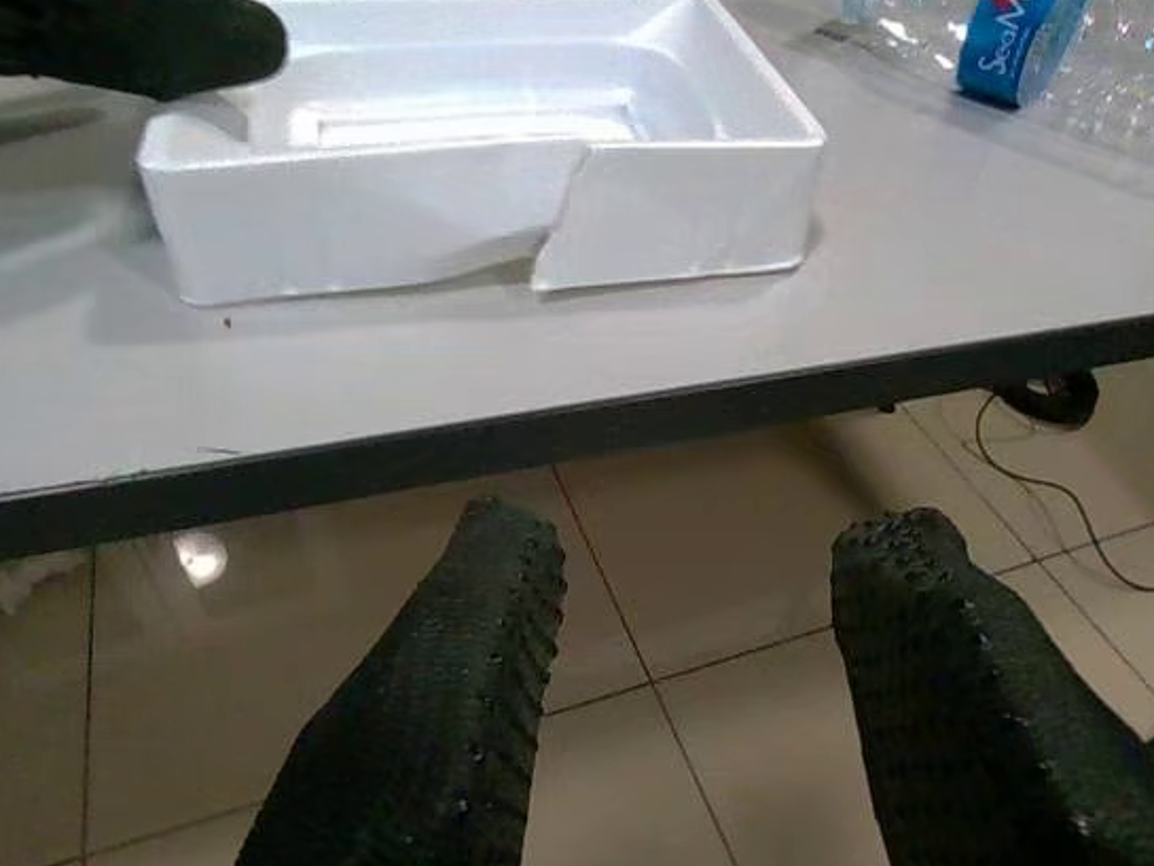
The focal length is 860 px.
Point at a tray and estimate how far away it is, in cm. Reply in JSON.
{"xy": [492, 145], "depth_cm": 18.6}
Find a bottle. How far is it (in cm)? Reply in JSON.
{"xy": [1061, 45], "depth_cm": 29.3}
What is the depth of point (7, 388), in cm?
16.9
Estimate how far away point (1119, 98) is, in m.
0.293
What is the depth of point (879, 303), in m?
0.214
